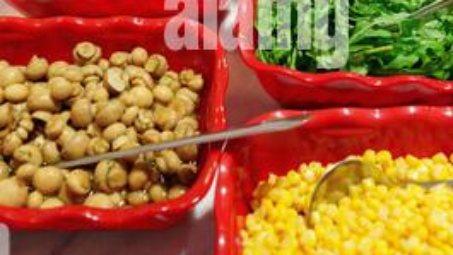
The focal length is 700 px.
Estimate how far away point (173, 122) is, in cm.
59.3
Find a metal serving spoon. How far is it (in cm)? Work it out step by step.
Location: (188, 141)
Edges: (55, 165), (308, 117)
Apparent span = √((308 - 55)² + (165 - 117)²) = 258 px
Physical span ≈ 20.4 cm
Depth = focal length · physical span / apparent span = 700 · 20.4 / 258 = 55.3 cm
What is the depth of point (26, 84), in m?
0.62
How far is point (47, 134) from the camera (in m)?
0.59
